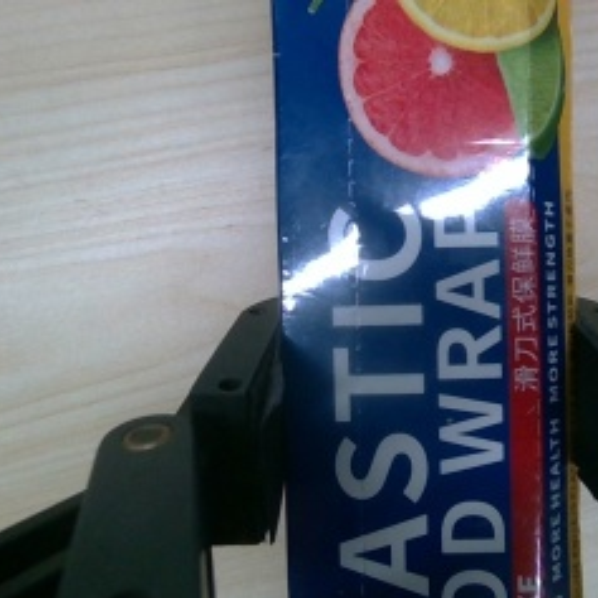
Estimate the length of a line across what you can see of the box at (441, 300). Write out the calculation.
Real size ≈ 4.4 cm
Endpoints: (283, 304), (571, 298)
Size in pixels = √((571 - 283)² + (304 - 298)²) = 288 px
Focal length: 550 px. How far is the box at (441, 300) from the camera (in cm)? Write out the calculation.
Depth = focal length · real size / size in pixels = 550 · 4.4 / 288 = 8.4 cm
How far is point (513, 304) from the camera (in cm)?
8.4
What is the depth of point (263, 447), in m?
0.074
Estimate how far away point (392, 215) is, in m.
0.084
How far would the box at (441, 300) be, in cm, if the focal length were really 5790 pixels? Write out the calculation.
Depth = focal length · real size / size in pixels = 5790 · 4.4 / 288 = 88.5 cm
